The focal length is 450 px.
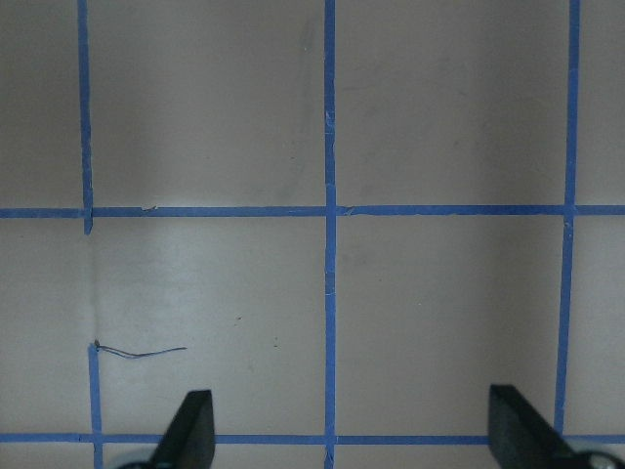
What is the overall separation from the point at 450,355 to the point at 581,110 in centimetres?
27.6

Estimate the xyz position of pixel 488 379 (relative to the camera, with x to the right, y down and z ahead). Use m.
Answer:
(0.180, 0.150, 0.470)

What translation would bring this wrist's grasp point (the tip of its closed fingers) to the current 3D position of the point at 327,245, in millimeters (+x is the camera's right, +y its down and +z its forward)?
(2, -46, 301)

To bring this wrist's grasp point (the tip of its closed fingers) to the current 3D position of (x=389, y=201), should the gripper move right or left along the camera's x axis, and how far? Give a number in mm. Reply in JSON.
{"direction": "right", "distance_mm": 63}

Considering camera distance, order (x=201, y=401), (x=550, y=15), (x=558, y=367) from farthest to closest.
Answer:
(x=558, y=367), (x=550, y=15), (x=201, y=401)

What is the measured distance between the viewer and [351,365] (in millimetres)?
471

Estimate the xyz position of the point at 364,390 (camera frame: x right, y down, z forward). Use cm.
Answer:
(5.2, 16.2, 47.3)

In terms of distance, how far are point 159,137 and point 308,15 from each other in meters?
0.189

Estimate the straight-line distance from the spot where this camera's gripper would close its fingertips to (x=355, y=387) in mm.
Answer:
330

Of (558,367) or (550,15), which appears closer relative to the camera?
(550,15)

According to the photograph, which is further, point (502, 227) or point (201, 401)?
point (502, 227)

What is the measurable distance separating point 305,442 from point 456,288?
0.740ft

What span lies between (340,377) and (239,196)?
21.3cm

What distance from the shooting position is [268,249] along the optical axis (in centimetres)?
46.2

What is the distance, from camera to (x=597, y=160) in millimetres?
450

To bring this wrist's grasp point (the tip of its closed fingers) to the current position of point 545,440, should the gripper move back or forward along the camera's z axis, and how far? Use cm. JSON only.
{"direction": "back", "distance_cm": 4.9}

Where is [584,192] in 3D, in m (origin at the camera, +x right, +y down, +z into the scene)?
(0.270, -0.042, 0.453)

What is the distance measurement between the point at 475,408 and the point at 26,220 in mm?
501

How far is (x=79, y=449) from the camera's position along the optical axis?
1.581ft

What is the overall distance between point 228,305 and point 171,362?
85 mm

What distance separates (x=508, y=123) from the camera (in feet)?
1.473

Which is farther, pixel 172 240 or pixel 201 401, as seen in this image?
pixel 172 240

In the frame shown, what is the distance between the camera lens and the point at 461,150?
452 mm

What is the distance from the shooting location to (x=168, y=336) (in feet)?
1.545

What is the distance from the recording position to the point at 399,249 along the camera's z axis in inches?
18.13

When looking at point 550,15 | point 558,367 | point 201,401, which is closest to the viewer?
point 201,401

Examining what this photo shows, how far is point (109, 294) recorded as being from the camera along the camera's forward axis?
0.468 meters
